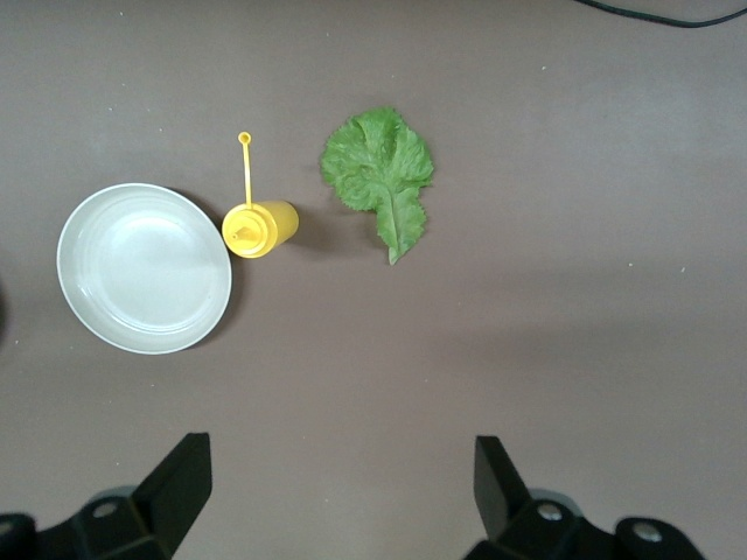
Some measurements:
1. Looking at the picture, what's the actual width of the lettuce leaf?
1. 3 inches
2. 6 inches
2. 6 inches
